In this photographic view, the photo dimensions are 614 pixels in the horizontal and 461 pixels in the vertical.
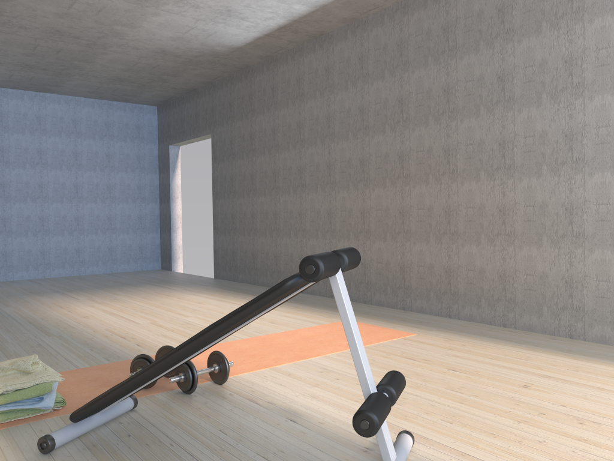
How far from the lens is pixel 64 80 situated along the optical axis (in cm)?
723

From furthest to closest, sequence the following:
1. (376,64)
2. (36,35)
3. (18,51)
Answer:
(18,51)
(36,35)
(376,64)

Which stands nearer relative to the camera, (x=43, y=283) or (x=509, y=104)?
(x=509, y=104)

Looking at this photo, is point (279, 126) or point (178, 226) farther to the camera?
point (178, 226)

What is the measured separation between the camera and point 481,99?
13.5 feet

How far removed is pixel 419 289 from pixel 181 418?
9.28 feet

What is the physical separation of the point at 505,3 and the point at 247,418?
3458 millimetres

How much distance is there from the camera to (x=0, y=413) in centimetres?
228

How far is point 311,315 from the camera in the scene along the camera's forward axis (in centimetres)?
465

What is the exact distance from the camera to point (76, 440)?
2.09 m

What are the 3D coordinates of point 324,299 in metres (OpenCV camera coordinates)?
(0.18, 0.72, 5.50)

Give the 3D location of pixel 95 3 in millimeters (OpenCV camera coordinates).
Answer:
(-1859, -1996, 4677)

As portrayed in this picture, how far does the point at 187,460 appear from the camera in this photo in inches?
74.9

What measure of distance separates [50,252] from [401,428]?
7255 millimetres

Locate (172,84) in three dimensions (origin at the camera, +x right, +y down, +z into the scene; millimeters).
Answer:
(-1902, -2072, 7548)

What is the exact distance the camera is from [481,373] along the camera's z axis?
2.88 metres

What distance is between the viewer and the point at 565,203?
12.0 feet

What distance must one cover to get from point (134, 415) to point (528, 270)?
2.87 m

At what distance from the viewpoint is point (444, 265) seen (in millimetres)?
4454

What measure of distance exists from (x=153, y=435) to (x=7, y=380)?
0.76m

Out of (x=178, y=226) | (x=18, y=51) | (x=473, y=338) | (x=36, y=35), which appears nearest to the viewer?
(x=473, y=338)

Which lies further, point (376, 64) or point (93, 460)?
point (376, 64)

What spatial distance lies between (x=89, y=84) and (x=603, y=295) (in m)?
6.89
